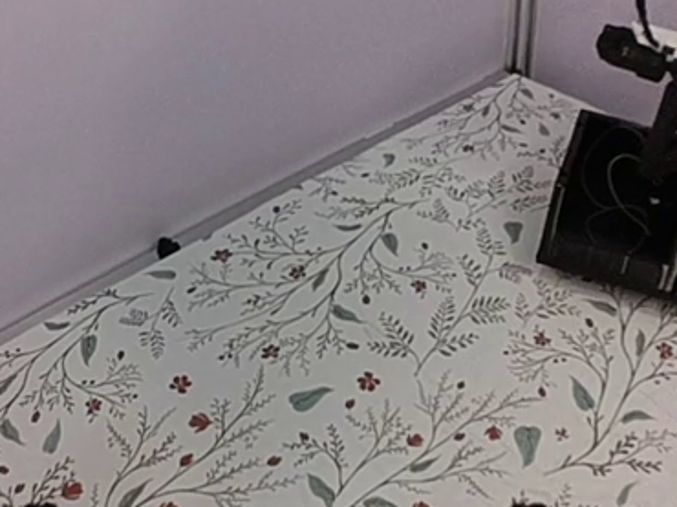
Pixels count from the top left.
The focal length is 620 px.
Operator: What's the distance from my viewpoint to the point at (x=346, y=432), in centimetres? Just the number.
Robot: 42
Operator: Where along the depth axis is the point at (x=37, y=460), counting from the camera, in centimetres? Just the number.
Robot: 41
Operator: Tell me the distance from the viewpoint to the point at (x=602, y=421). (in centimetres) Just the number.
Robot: 42
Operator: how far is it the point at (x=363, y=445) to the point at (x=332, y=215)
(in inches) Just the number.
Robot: 10
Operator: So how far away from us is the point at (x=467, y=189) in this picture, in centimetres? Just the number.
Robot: 62
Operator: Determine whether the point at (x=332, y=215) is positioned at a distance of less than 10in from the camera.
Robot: no
